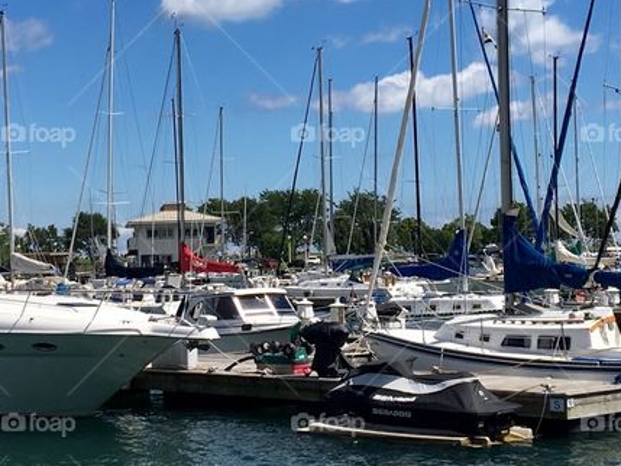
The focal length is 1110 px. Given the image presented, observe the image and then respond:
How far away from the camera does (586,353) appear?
82.1 feet

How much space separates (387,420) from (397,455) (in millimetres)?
1540

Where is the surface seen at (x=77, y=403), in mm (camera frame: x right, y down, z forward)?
(-5257, 3837, 25032)

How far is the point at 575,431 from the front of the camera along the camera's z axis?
77.1 ft

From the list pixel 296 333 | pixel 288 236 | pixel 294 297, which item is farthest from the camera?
pixel 288 236

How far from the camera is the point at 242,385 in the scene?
2765 centimetres

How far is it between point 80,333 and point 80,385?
4.80ft

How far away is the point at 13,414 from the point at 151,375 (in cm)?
499

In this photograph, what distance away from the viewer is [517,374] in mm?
25202

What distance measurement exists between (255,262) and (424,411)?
164ft

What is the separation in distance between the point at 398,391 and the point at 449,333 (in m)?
3.98

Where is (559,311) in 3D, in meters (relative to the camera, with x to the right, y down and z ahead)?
(6.04, 1.92, 27.03)

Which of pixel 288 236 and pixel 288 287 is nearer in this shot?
pixel 288 287

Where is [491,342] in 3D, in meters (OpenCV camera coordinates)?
(4.20, 2.54, 25.88)

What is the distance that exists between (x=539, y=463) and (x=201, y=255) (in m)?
41.6

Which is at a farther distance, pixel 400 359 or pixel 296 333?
pixel 296 333

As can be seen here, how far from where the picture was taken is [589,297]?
3338 cm

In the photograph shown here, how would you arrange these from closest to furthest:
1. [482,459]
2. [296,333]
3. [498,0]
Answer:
[482,459] → [498,0] → [296,333]

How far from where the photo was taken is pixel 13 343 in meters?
24.0

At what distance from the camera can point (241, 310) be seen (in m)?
35.3

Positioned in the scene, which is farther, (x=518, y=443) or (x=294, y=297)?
(x=294, y=297)

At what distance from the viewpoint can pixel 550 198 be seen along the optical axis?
107 feet

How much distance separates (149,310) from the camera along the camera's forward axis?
38.3m
